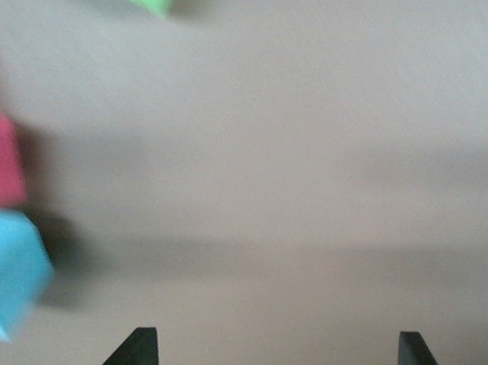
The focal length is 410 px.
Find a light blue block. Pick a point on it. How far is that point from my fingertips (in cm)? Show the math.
Where the fingertips would meet: at (278, 352), depth ≈ 16.4 cm
Light blue block: at (6, 262), depth ≈ 27.1 cm
Ahead = object depth - fingertip depth = 27.1 - 16.4 = 10.7 cm
Right of the fingertips ≈ -18.9 cm
Down from the fingertips ≈ -1.9 cm
Distance = √(ahead² + right² + down²) = √(10.7² + (-18.9)² + (-1.9)²) = 21.8 cm
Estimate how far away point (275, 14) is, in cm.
28.7
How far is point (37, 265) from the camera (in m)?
0.302
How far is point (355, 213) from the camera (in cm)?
32.2
